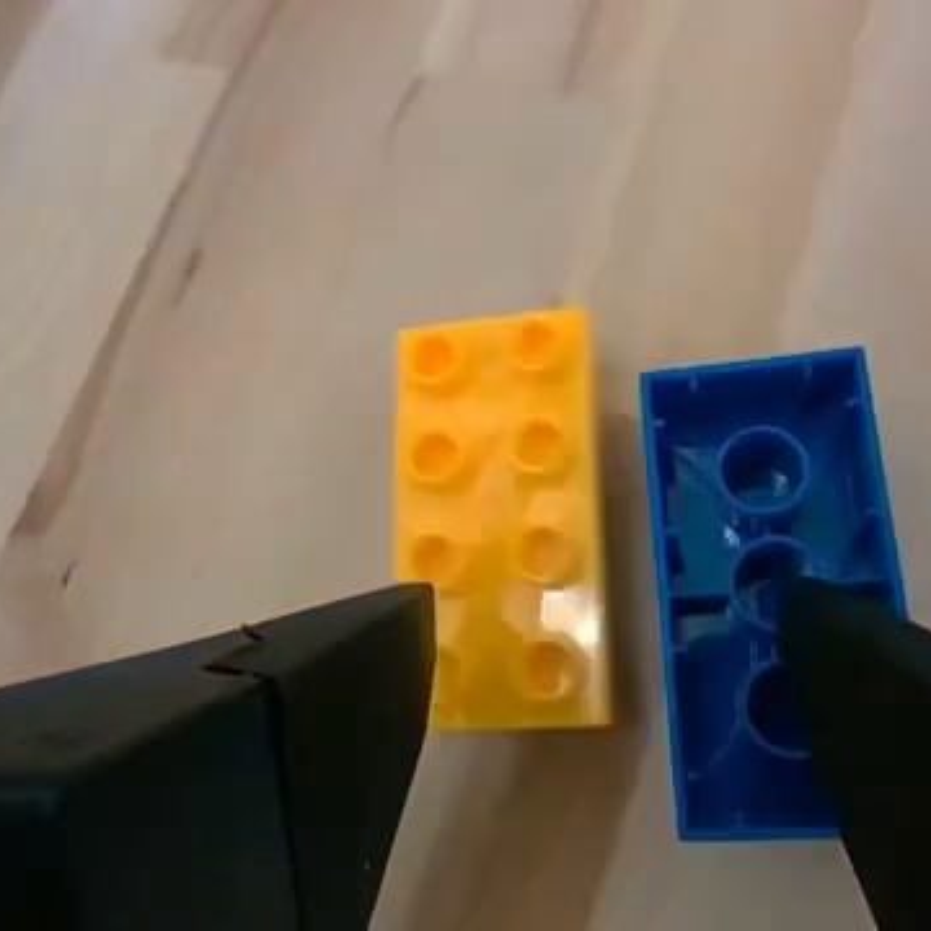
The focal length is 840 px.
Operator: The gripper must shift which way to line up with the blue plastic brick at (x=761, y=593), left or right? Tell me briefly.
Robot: Right!
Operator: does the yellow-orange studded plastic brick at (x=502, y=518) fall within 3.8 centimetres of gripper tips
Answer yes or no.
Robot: Yes.
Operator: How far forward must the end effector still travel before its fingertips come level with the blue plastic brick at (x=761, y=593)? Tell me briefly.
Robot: Roughly 0.5 centimetres.
